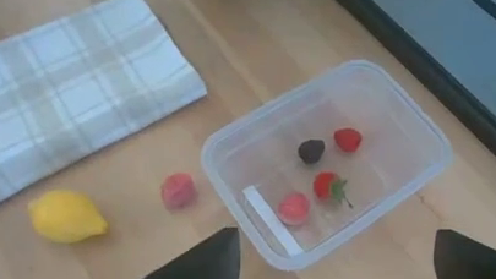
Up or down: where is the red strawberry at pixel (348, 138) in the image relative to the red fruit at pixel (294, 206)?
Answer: up
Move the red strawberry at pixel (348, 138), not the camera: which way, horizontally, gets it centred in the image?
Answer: left
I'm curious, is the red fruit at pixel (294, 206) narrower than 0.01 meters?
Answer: No.
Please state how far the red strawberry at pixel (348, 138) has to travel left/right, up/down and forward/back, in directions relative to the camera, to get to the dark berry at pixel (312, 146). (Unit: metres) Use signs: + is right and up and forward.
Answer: [-0.035, -0.008, -0.007]
